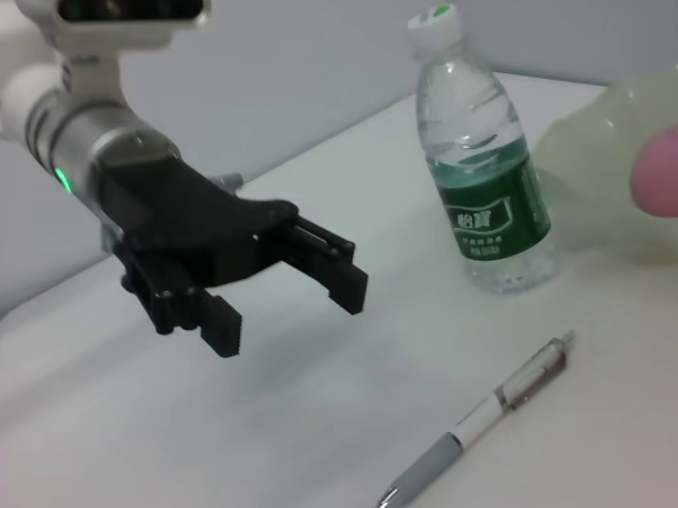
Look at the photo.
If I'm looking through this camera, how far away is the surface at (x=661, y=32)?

The camera is 63.4cm from the surface at (x=661, y=32).

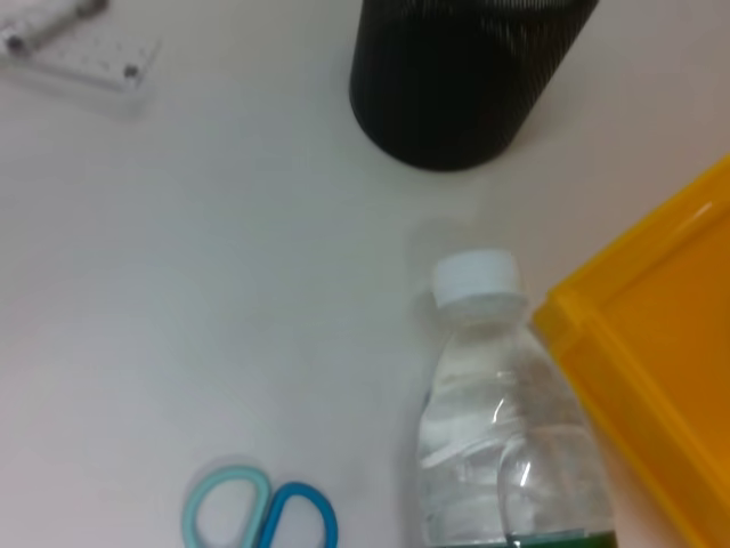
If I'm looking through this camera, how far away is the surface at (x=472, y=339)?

The camera is 23.6cm from the surface at (x=472, y=339).

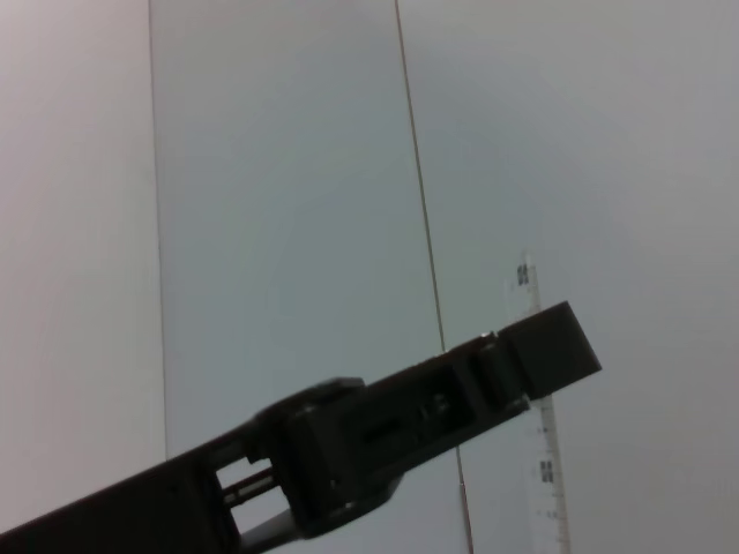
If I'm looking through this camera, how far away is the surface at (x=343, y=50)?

The camera is 66.8cm from the surface at (x=343, y=50).

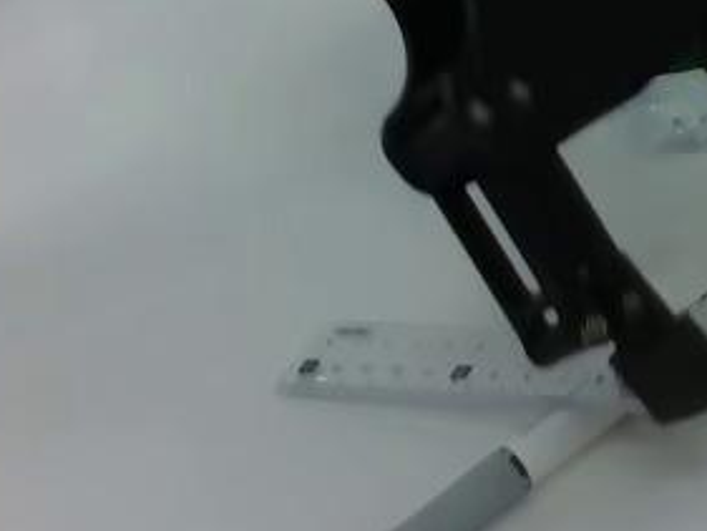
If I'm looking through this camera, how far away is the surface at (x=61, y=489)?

The camera is 40.9cm from the surface at (x=61, y=489).

